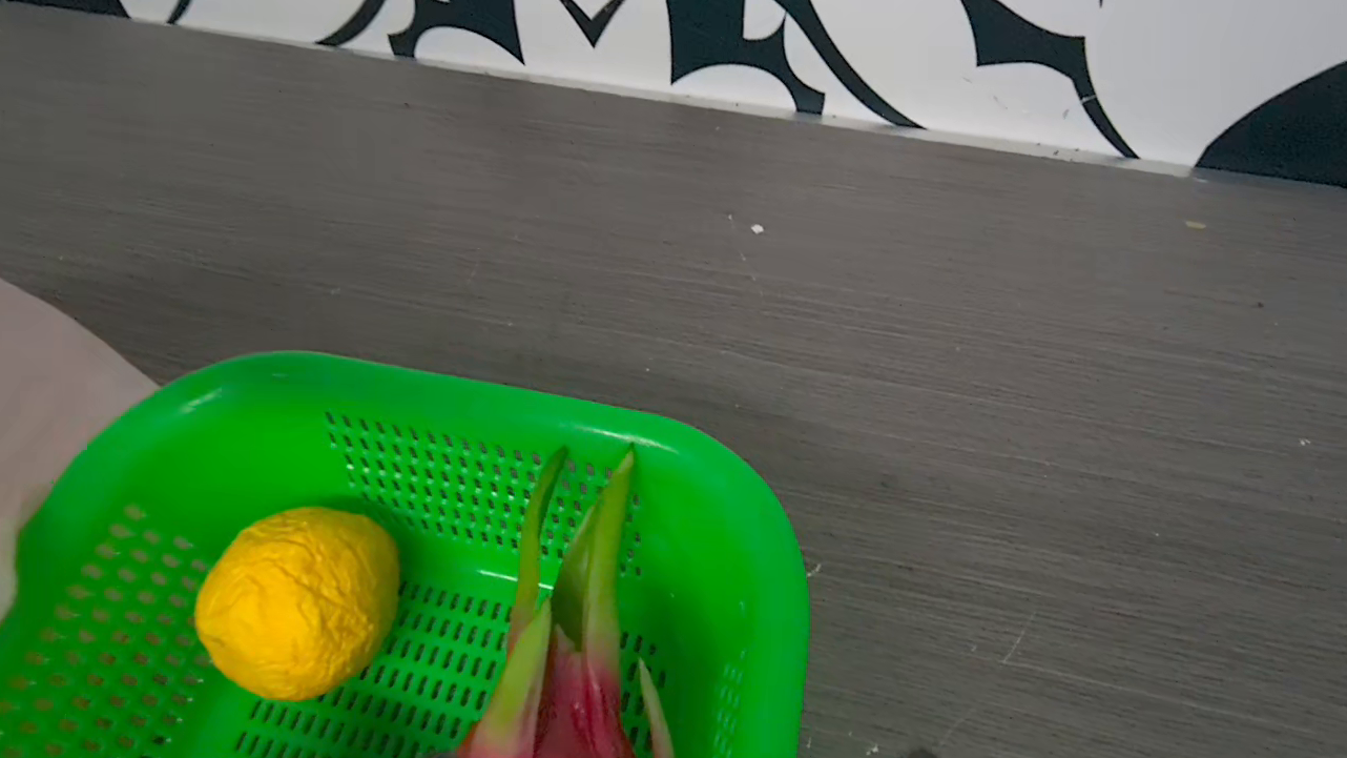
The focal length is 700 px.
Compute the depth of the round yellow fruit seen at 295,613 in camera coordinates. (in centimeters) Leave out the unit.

25.9

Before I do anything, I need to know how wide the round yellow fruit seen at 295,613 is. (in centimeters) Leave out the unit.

6.6

